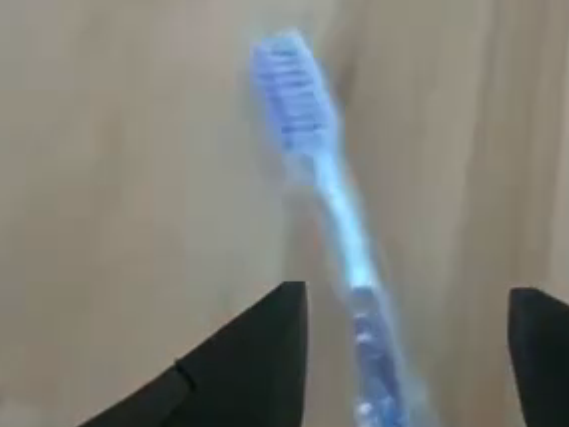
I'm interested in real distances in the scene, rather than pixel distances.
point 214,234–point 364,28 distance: 3 inches.
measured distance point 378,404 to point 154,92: 4 inches.
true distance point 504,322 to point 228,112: 4 inches.
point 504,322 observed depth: 7 inches.
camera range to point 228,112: 6 inches.
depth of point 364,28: 7 inches.
